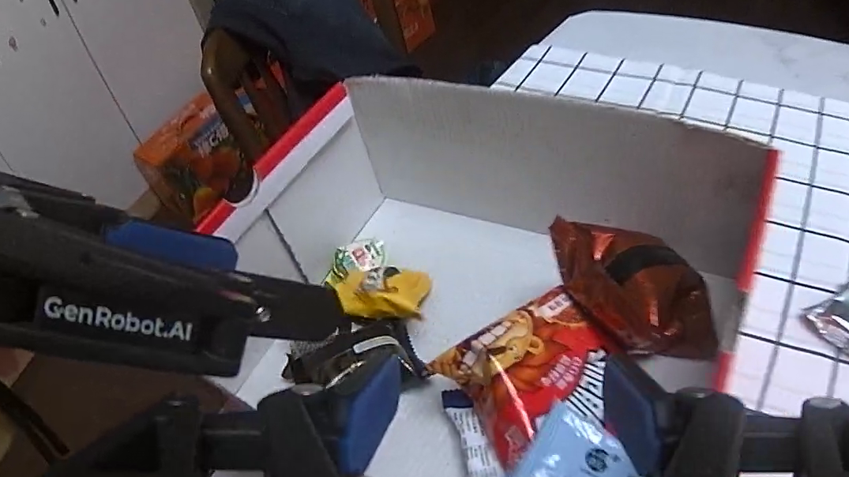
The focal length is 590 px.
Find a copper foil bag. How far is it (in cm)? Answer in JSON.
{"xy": [635, 291], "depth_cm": 27.0}
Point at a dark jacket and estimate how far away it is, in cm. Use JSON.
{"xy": [303, 15], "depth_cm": 79.5}
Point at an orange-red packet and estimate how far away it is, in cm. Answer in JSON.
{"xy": [516, 362], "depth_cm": 27.4}
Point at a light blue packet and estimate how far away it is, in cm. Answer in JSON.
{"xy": [572, 473], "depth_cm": 24.1}
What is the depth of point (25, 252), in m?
0.085
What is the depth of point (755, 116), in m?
0.452
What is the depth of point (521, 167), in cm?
36.3
